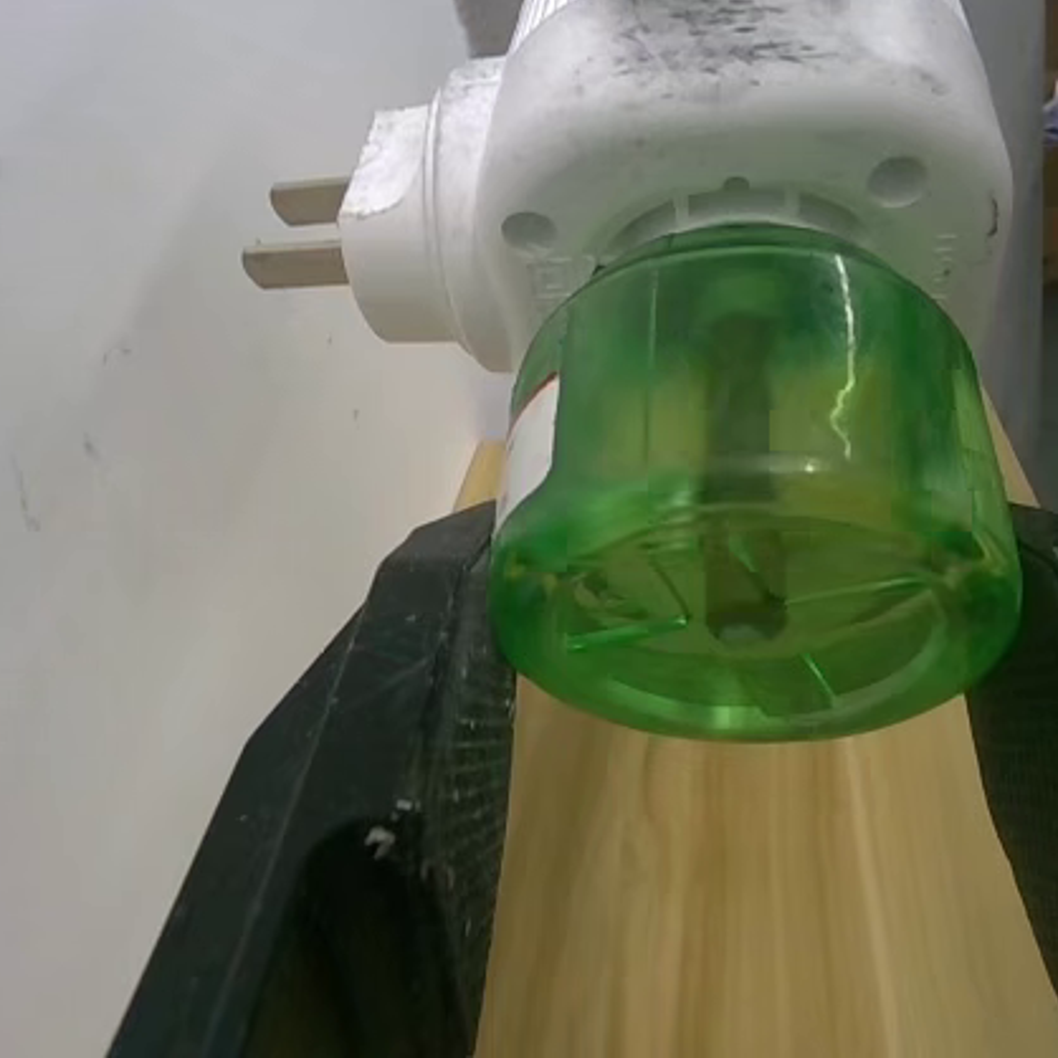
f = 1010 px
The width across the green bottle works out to 0.037 meters.
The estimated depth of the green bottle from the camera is 0.067 meters.
